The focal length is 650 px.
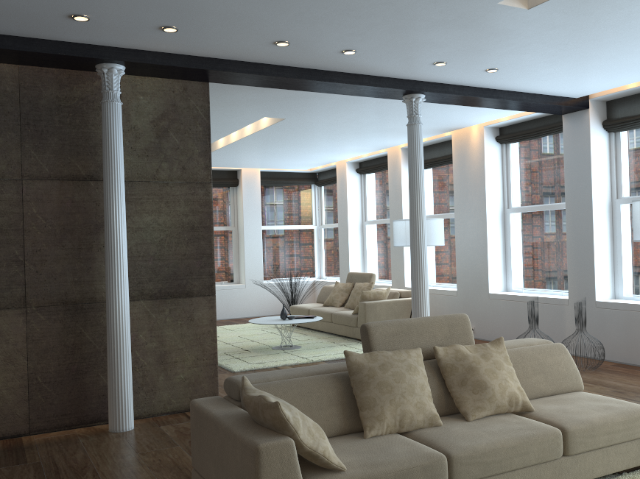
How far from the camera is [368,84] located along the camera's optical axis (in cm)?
612

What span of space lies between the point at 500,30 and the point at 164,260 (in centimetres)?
330

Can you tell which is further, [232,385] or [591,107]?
[591,107]

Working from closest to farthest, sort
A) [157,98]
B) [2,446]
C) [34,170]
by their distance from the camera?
[2,446]
[34,170]
[157,98]

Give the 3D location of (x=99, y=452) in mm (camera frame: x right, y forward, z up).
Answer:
(-1559, 4643, -1508)

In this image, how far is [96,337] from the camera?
17.6 feet

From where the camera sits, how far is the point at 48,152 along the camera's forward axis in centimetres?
524

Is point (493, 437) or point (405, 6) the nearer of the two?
point (493, 437)

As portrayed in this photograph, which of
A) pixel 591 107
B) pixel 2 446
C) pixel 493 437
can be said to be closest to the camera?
pixel 493 437

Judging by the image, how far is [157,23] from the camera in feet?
15.0

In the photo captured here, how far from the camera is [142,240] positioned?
18.2ft

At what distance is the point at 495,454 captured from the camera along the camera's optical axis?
331 centimetres

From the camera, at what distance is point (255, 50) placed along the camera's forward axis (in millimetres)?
5257

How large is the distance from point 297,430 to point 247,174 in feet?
35.1

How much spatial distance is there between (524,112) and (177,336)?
5325 mm

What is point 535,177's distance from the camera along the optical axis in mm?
8739

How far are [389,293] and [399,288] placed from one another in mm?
1262

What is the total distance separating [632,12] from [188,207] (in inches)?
149

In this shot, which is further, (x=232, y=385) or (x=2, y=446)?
(x=2, y=446)

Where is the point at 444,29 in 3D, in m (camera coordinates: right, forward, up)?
(0.93, 4.85, 1.57)

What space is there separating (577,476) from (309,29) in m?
3.44

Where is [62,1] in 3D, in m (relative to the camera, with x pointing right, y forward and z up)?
(-1.61, 4.12, 1.49)

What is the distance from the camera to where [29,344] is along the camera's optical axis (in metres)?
5.14
